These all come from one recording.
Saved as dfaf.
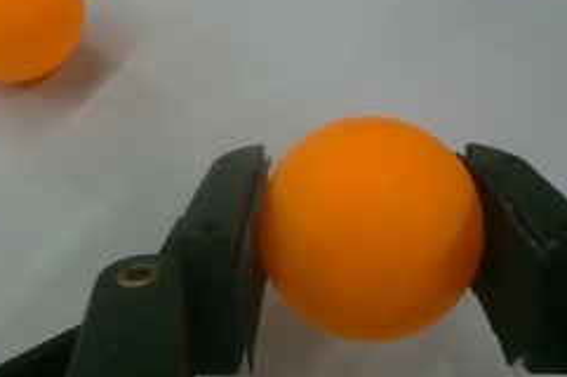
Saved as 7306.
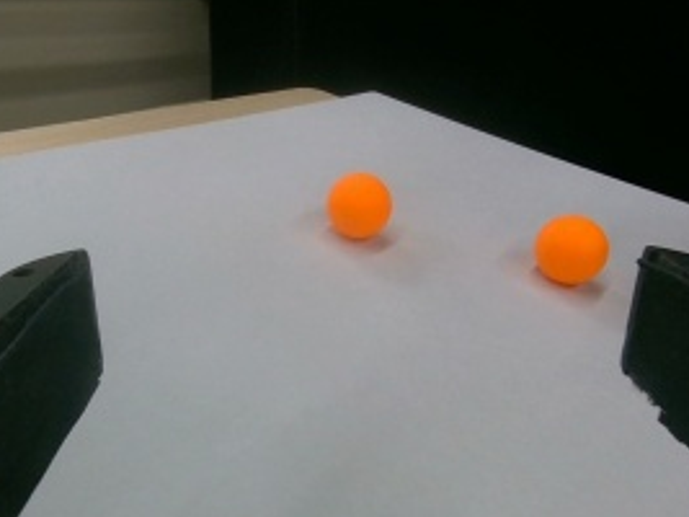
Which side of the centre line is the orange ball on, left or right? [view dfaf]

right

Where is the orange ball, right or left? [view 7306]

right

